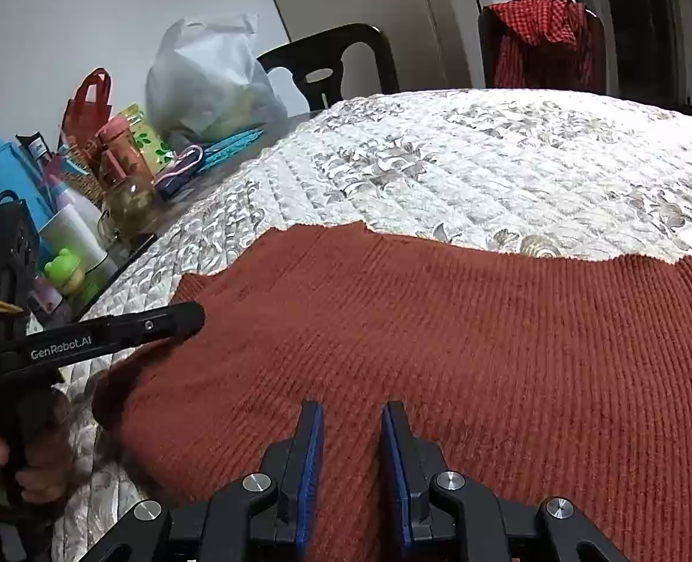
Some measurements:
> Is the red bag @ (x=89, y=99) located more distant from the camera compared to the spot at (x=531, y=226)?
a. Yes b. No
a
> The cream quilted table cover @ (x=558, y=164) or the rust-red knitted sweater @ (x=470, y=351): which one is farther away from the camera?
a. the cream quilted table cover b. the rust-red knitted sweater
a
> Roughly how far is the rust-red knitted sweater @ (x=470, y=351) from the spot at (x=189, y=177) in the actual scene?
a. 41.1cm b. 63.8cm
b
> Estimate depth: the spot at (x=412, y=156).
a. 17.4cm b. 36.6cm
b
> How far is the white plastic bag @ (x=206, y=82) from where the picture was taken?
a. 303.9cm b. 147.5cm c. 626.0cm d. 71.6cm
d
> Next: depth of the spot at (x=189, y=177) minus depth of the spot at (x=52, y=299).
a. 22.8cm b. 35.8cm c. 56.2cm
a
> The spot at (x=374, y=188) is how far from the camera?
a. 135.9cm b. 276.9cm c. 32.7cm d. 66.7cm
c
